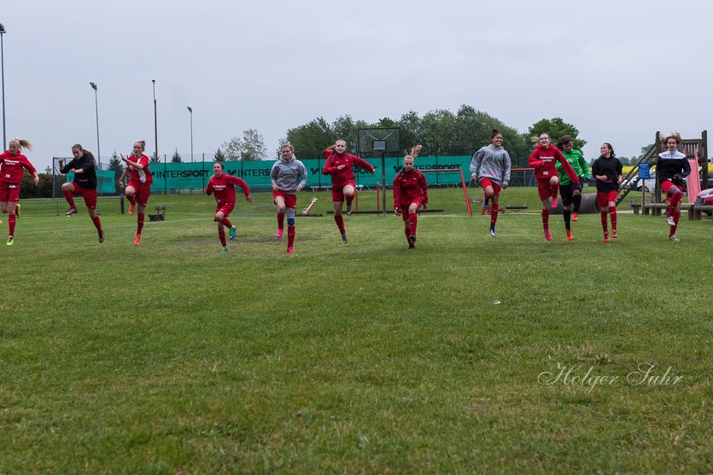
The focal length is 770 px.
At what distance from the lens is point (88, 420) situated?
4470 millimetres

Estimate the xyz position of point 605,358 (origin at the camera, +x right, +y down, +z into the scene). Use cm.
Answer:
(187, 91, 587)

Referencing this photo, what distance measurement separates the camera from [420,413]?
15.1 feet

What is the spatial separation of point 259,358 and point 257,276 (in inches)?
192

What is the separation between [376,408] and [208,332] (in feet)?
9.06

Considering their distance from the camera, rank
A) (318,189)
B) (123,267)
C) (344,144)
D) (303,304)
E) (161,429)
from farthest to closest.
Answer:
(318,189), (344,144), (123,267), (303,304), (161,429)

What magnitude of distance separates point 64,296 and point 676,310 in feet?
22.3

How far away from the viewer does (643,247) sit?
13979 mm

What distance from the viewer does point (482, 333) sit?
677 centimetres

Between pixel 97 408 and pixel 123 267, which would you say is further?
pixel 123 267

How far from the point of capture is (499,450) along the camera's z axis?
4.02 metres

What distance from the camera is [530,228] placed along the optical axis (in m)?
20.6

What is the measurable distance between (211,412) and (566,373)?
8.17 ft

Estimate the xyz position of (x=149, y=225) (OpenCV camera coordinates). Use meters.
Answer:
(-7.33, -0.43, 26.99)

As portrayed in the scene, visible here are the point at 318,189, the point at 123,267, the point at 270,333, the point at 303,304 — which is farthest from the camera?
the point at 318,189

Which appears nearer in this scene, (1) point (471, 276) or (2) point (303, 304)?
(2) point (303, 304)

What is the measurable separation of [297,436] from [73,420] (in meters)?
1.34

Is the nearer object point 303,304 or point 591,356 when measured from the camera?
point 591,356

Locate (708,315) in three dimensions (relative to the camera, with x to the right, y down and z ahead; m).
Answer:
(3.34, 0.74, 7.43)

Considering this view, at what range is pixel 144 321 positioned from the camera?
7.52 m

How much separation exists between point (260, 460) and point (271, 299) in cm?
490

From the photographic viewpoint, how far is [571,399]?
4.87 m

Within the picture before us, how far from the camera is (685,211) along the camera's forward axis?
2960 cm
